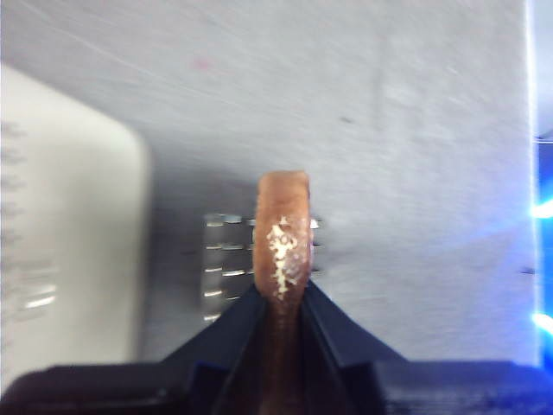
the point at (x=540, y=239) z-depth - 0.270 metres
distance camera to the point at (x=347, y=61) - 0.308 metres
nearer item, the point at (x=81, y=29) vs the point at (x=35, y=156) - The point at (x=35, y=156)
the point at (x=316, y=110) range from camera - 0.311 metres
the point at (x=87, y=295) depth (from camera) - 0.253 metres
